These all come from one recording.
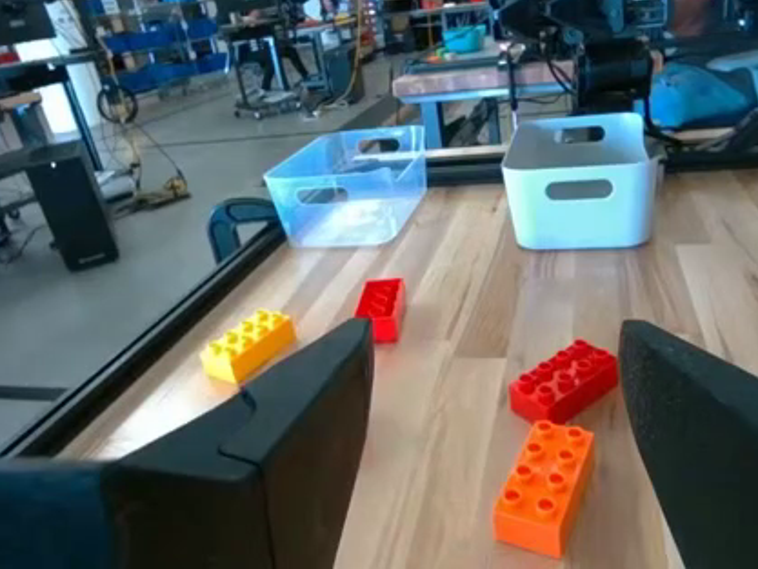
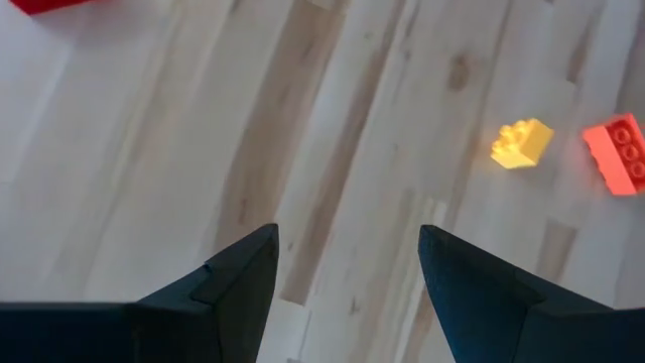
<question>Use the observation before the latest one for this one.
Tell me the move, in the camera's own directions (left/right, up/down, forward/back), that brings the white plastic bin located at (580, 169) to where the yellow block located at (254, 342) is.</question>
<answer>10.0 inches left; 5.3 inches down; 3.0 inches back</answer>
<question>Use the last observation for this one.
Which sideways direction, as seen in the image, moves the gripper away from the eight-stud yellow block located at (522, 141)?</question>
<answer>Left</answer>
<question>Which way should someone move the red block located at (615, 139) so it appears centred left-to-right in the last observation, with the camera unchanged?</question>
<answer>Left</answer>
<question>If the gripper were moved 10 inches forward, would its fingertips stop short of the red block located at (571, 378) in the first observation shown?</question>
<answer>No</answer>
